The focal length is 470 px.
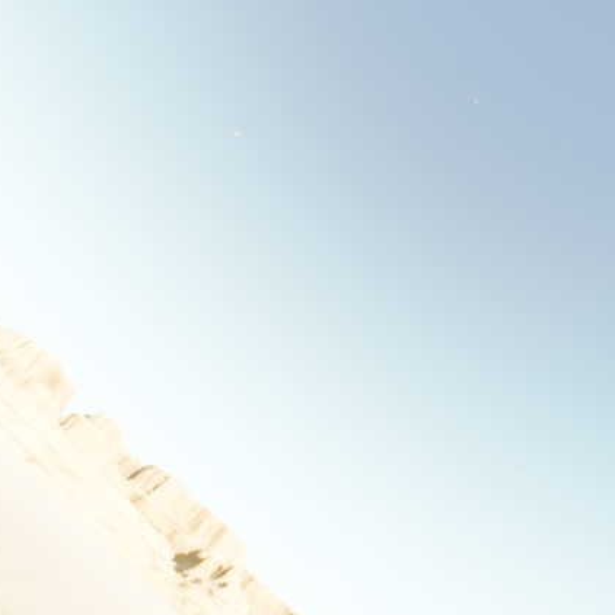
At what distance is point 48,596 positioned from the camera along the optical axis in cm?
1548

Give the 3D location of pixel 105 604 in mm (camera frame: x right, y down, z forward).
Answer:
(-10885, 15531, 24874)

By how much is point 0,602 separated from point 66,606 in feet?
21.8

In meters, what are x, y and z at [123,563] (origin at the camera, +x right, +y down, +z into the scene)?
(-28.95, 38.88, 72.12)

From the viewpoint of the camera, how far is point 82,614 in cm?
1766

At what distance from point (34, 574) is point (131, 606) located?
2221 cm

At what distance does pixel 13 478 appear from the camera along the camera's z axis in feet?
143

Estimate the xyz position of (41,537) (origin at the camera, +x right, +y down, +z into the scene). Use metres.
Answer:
(-15.20, 12.81, 25.95)

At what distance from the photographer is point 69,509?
77.2m

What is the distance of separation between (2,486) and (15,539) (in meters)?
15.1

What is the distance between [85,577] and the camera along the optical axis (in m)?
26.8

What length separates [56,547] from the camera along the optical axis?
90.1ft

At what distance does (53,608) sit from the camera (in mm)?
14672

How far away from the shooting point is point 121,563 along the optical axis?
232 feet

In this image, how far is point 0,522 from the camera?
762 inches
